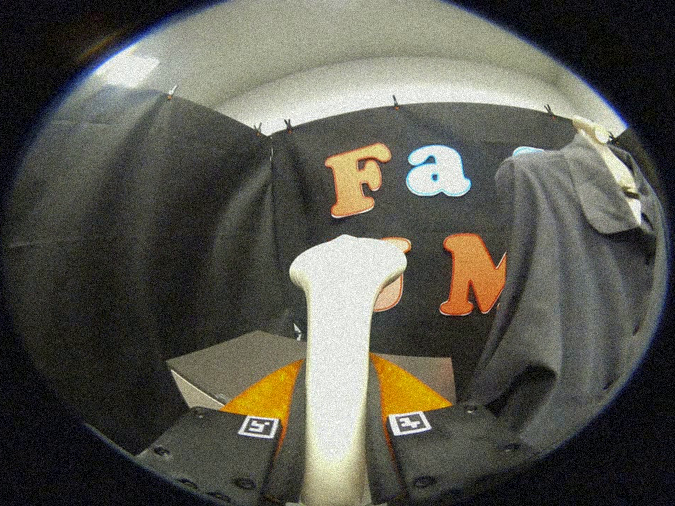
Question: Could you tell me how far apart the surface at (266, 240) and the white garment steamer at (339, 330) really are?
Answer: 98.8 cm

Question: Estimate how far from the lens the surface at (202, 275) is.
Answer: 72.2 cm

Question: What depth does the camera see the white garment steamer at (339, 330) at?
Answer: 11.6 cm

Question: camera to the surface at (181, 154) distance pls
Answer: 61.9 cm

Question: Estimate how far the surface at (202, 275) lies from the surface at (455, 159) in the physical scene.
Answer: 107.4 cm

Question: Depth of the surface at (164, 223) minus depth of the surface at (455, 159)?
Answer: -15.7 cm

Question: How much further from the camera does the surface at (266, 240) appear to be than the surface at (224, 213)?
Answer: 20.6 cm

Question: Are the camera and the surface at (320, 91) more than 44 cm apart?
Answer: yes

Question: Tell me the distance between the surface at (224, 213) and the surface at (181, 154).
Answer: 33.6 cm

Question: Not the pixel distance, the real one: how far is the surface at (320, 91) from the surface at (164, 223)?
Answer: 122.9 cm

